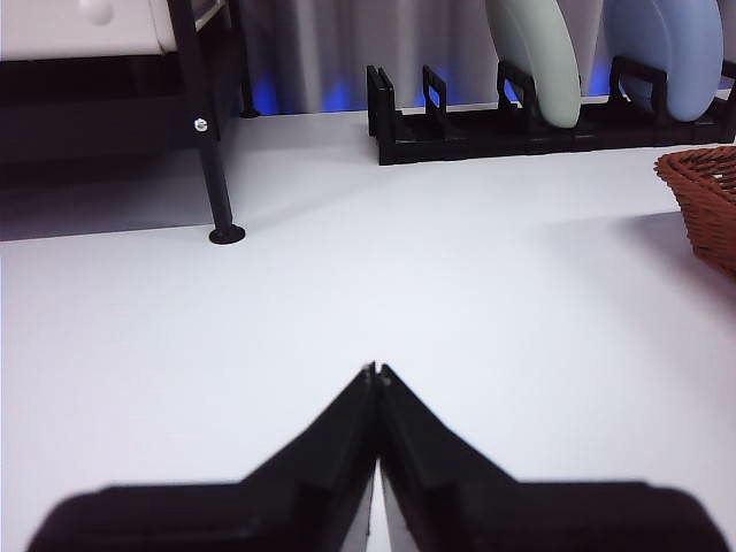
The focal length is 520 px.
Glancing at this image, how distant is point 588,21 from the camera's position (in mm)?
722

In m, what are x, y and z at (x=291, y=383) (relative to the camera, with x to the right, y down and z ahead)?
(-0.046, 0.057, 0.279)

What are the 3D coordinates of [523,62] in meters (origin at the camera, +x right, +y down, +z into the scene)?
(0.149, -0.218, 0.533)

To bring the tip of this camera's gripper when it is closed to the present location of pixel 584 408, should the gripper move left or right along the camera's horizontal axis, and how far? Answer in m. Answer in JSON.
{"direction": "right", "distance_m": 0.103}

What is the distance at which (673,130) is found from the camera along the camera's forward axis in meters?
0.572

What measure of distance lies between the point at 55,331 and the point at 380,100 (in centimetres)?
35.6

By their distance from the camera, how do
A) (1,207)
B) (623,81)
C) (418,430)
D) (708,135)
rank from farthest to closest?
(623,81) > (708,135) > (1,207) > (418,430)

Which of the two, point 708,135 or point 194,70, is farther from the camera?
point 708,135

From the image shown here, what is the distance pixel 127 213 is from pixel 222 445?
0.296m

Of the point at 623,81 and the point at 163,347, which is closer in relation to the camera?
the point at 163,347

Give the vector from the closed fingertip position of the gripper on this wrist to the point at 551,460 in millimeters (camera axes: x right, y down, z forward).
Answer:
(79, 56, 104)

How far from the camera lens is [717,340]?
301mm

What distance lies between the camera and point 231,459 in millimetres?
240

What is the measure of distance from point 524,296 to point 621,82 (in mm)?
434

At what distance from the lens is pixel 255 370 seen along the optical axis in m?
0.288

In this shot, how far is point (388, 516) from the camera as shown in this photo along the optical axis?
0.107 m

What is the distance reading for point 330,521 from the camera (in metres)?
0.072

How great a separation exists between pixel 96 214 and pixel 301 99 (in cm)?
35.9

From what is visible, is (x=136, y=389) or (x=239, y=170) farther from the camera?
(x=239, y=170)

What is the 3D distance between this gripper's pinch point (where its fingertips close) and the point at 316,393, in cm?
14.7

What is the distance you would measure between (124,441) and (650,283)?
0.328 m

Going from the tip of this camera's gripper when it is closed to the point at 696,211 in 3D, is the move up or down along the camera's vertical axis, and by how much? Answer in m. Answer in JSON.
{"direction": "up", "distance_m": 0.071}

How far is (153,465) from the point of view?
0.780 feet

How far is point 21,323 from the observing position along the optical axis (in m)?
0.329

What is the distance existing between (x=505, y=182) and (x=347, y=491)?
1.490ft

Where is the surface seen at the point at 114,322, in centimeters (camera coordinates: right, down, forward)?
(-16.4, 2.9, 32.8)

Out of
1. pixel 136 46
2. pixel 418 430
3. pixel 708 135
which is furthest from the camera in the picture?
pixel 708 135
